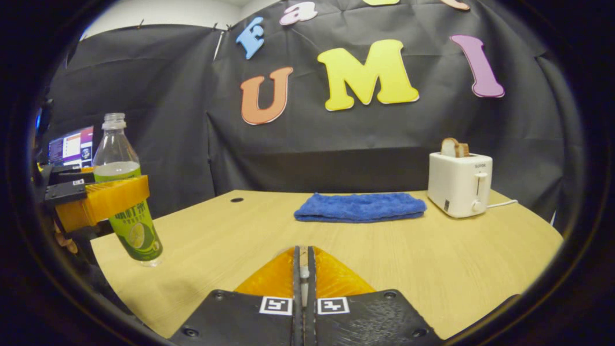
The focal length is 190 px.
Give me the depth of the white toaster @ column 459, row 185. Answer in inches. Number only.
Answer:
11.9
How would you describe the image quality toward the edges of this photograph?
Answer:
The view is distorted by a wide-angle lens and darkens to black at the edges.
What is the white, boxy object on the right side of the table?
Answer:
A toaster
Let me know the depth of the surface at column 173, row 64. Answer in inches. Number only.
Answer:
28.5
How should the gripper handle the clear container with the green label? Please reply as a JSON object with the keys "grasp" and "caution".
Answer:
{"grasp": "Grip the bottle around its body and keep it upright.", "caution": "Avoid squeezing too hard, as the bottle may deform or slip."}
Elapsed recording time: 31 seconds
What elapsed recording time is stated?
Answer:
31 seconds
